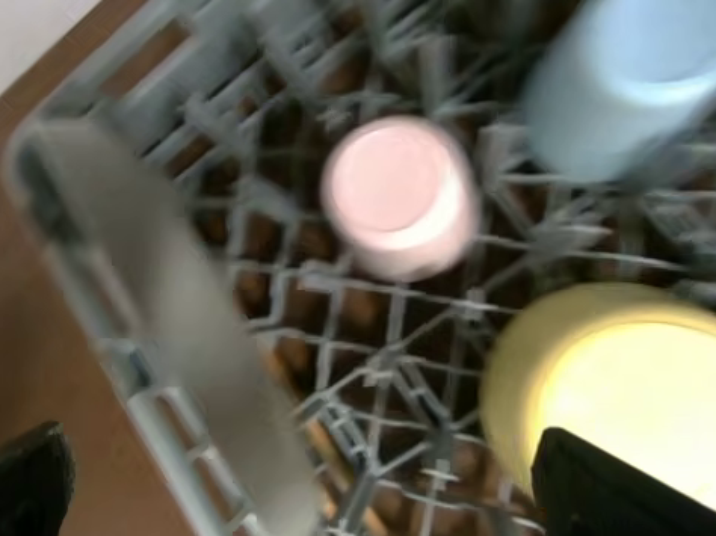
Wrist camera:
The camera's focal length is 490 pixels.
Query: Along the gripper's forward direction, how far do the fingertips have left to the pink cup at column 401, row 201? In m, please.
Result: Approximately 0.129m.
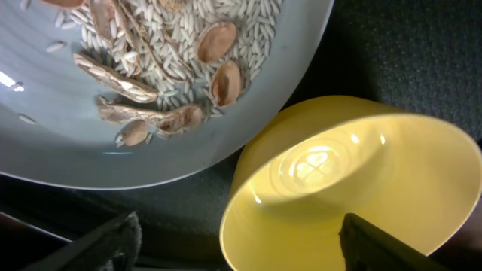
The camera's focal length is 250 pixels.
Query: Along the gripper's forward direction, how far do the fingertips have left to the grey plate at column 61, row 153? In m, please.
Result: Approximately 0.037m.
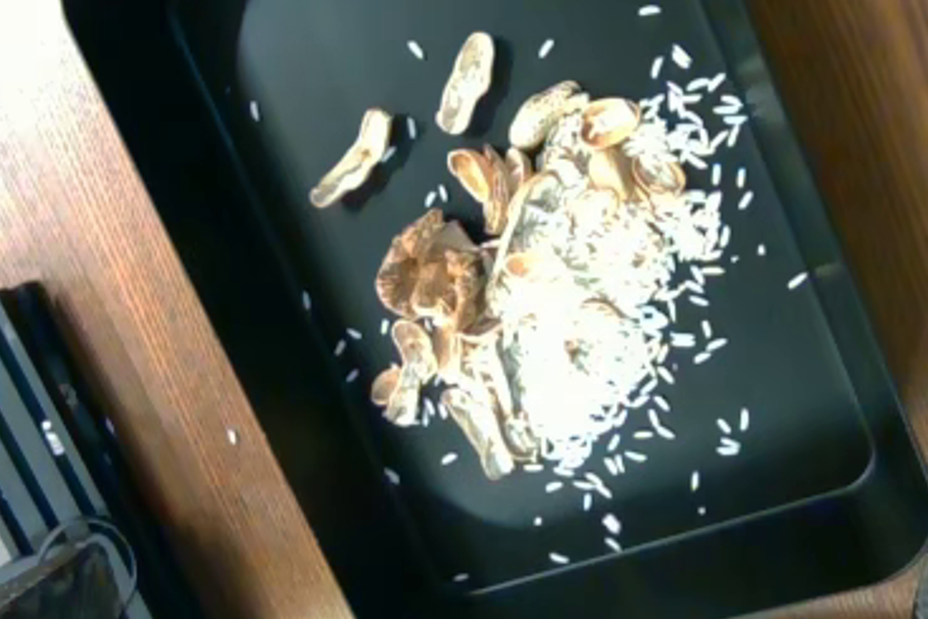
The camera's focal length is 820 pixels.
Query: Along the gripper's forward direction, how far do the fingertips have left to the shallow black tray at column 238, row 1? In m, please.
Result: Approximately 0.224m.
